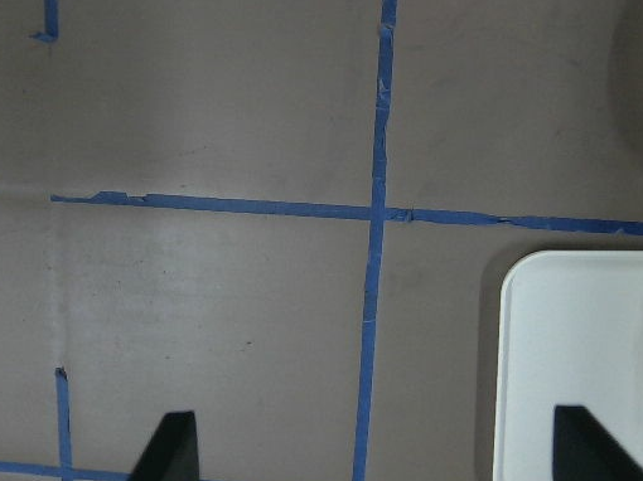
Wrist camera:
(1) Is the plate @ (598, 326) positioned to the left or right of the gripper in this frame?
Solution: right
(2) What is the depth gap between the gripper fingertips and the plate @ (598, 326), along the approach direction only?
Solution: 27.4cm
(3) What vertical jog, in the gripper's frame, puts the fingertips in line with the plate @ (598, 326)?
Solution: 6.0cm down
